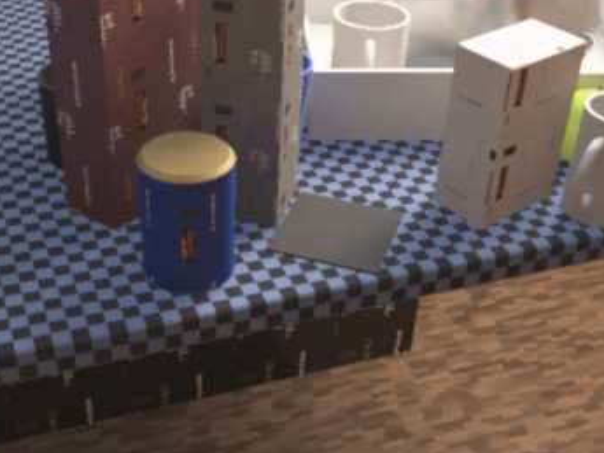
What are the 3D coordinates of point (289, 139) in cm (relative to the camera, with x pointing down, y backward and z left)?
(-7.5, -81.2, 1.1)

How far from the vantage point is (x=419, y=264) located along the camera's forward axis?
31.14 inches

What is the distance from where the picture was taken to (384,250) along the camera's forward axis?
800mm

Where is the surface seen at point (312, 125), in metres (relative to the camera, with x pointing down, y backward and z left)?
(-0.101, -0.951, -0.010)

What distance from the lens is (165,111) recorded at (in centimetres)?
81.0

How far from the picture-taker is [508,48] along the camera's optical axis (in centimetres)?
78.6

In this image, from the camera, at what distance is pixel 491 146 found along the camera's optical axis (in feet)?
2.62

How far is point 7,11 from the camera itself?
1202 mm

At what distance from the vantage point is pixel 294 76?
789 millimetres

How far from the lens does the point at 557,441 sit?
1.88 meters

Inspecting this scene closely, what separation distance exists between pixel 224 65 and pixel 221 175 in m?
0.11

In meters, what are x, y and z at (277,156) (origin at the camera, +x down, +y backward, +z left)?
(-0.058, -0.785, 0.020)

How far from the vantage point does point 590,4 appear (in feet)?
3.37
